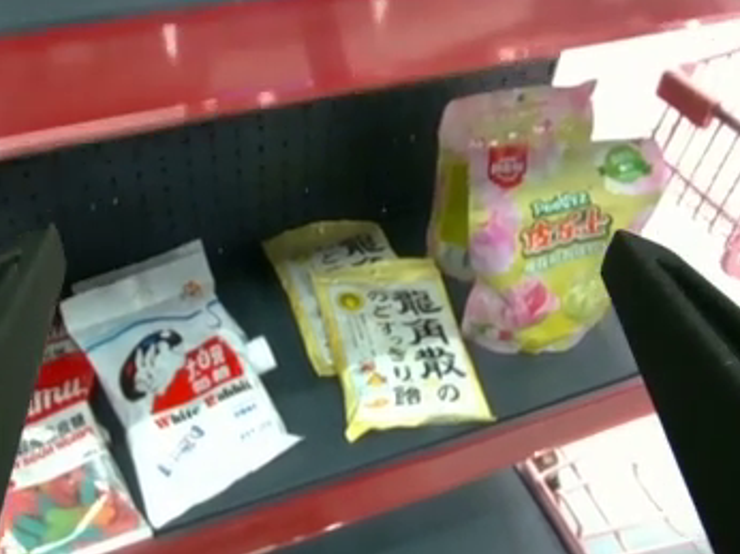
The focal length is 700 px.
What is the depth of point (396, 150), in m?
0.757
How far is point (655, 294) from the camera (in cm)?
10.9
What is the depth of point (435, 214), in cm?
68.9
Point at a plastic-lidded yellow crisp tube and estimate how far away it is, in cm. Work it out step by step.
Location: (407, 375)
Edges: (334, 361), (457, 335)
Apparent size = sqrt((457 - 334)**2 + (361 - 335)**2) = 126 px
Actual size ~ 12.3 cm
Distance from the camera = focal length * actual size / apparent size = 700 * 12.3 / 126 = 68.3 cm
